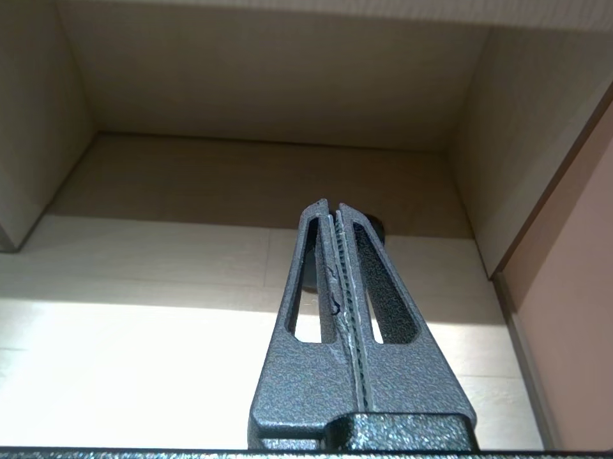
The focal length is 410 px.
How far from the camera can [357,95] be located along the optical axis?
3.998ft

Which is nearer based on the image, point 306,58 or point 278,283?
point 278,283

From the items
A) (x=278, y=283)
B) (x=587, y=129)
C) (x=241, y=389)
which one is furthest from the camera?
(x=278, y=283)

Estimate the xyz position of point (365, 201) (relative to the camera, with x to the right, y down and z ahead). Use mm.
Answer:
(166, -80, 1171)

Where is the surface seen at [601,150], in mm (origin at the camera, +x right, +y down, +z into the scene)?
(475, -128, 666)

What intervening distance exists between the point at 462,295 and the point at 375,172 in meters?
0.47

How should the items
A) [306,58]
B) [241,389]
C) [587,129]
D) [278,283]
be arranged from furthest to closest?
1. [306,58]
2. [278,283]
3. [241,389]
4. [587,129]

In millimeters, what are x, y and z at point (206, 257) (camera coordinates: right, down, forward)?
(-246, 70, 1013)

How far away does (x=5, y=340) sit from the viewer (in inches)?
33.15

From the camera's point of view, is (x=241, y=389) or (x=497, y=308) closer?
(x=241, y=389)

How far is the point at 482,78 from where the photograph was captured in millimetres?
1091

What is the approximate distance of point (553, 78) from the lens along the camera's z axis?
0.78 m

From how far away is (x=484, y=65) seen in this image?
3.565 ft

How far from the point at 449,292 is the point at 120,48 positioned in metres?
1.09

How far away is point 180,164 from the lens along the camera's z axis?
124.6 cm

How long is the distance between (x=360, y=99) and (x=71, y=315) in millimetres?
945

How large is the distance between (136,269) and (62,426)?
361 millimetres

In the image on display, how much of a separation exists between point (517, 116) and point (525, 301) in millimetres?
402

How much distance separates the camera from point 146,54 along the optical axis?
1.15 metres

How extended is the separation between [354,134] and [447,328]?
67.3 cm

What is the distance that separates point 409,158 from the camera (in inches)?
51.97

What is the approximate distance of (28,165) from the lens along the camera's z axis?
1.00 meters
